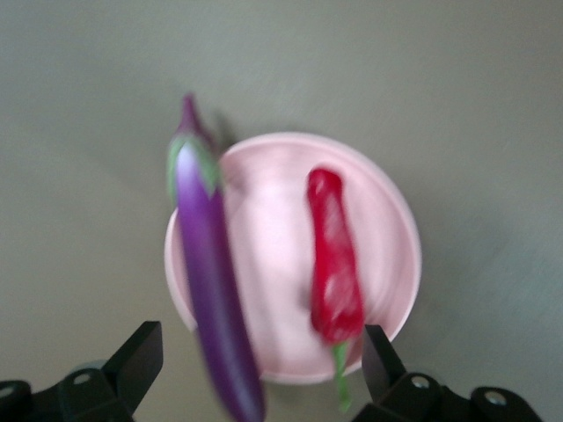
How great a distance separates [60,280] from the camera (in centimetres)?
33.1

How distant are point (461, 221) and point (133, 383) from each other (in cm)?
24.1

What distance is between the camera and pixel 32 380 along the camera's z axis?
1.178 feet

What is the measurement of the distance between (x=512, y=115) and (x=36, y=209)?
0.41 m

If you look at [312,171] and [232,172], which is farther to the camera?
[232,172]

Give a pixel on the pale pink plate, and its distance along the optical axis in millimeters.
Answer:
(274, 255), 285 millimeters

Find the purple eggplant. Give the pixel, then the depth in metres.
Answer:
(212, 273), 0.239 metres

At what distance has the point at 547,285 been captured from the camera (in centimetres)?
25.6

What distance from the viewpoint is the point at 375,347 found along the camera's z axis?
12.9 centimetres

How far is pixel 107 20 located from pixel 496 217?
13.63 inches

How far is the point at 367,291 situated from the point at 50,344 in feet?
1.06

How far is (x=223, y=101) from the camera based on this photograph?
0.27m

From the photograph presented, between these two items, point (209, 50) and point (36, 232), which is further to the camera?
point (36, 232)

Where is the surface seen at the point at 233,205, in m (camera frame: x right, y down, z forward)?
(-0.042, -0.008, 0.281)

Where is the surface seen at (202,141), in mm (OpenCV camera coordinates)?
(-55, -49, 228)

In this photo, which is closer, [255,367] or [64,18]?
[255,367]

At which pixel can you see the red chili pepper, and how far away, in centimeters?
(334, 265), 23.5 centimeters

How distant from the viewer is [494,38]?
9.25 inches

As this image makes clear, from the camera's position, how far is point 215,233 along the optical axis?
0.24 metres

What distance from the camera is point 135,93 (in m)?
0.28
